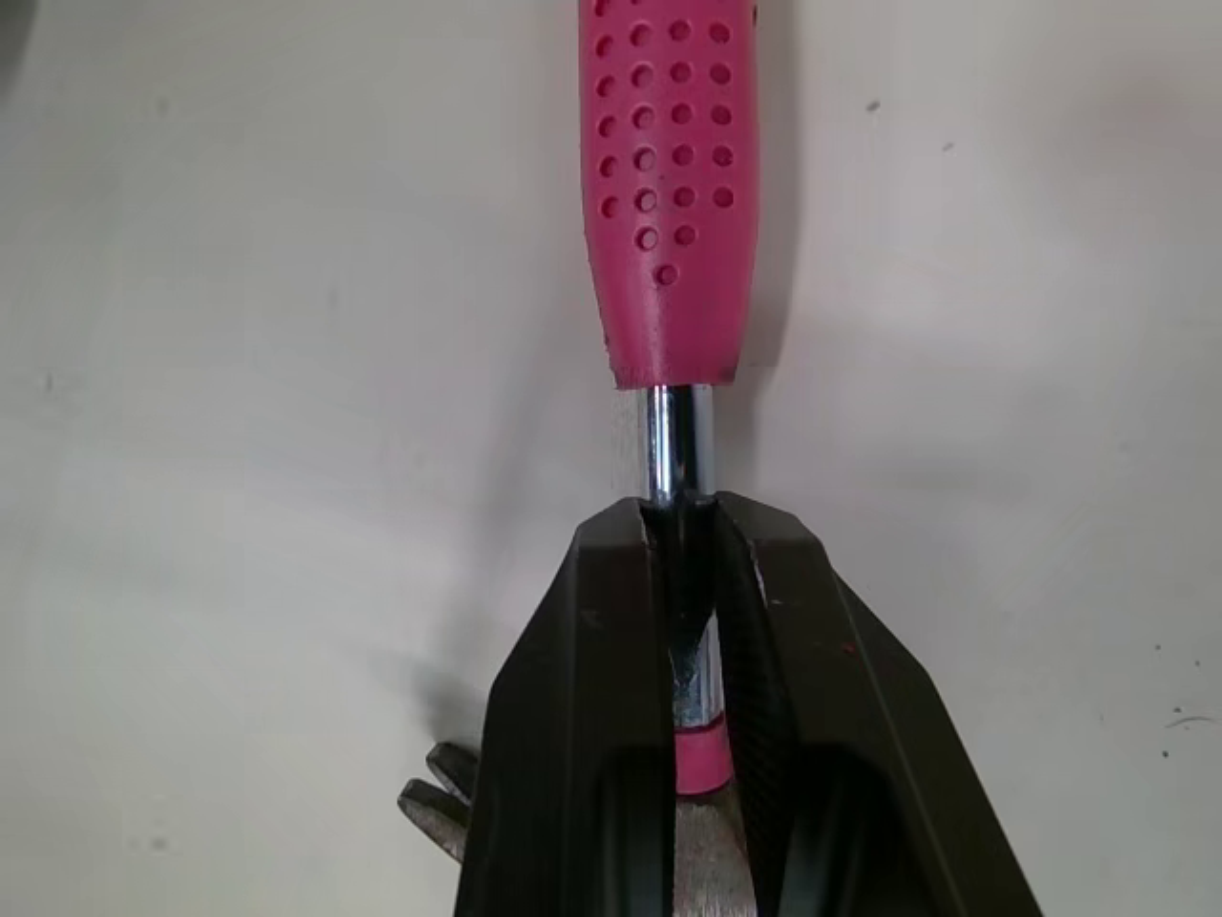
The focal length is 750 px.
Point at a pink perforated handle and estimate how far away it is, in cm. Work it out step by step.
Position in the image: (669, 65)
Endpoints: (585, 194), (757, 191)
Size in the image = sqrt((757 - 585)^2 + (194 - 191)^2) = 172 px
True size: about 2.1 cm
Distance from the camera = focal length * true size / size in the image = 750 * 2.1 / 172 = 9.2 cm
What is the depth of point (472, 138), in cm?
10.0
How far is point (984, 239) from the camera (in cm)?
9.9
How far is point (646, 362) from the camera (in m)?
0.094
